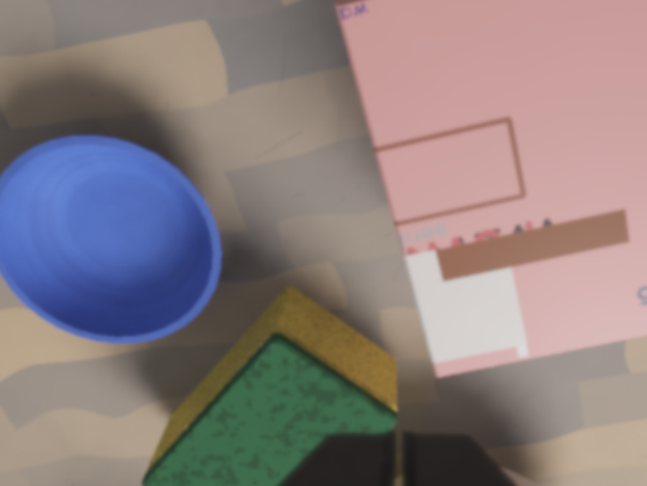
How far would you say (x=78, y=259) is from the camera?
29.1 centimetres

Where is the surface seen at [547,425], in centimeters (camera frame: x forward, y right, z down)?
(31.3, 9.8, 8.0)

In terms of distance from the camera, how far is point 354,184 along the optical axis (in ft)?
0.89

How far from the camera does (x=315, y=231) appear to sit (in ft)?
0.93

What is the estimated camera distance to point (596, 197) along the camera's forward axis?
0.17m

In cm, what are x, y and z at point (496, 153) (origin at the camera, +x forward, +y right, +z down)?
(17.3, 4.2, -2.2)

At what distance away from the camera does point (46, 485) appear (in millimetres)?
351

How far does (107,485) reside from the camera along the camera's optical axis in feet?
1.14

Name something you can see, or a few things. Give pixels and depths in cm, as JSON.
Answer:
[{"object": "sponge", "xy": [270, 410], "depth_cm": 27.1}, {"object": "box", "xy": [637, 111], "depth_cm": 16.5}, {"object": "bowl", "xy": [104, 238], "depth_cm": 28.7}]

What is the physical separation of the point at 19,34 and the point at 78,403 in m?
0.16

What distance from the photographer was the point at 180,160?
0.27 metres

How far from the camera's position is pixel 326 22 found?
246mm
